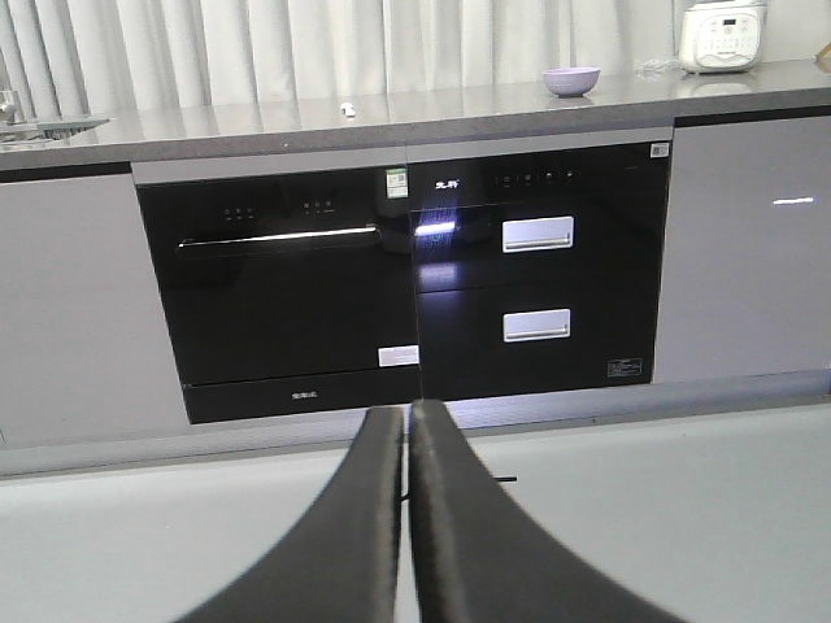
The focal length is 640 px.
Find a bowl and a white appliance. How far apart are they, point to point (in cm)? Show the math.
Bowl: pixel (569, 81), depth: about 147.6 cm
White appliance: pixel (719, 31), depth: about 167.0 cm
Gap across the image: about 47.4 cm
Depth gap = 167.0 - 147.6 = 19.4 cm
Straight-line distance = sqrt(gap across the image^2 + depth gap^2) = sqrt(47.4^2 + 19.4^2) = 51.2 cm
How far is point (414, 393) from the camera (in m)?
1.626
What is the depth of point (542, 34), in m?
1.891
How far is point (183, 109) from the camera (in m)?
1.863
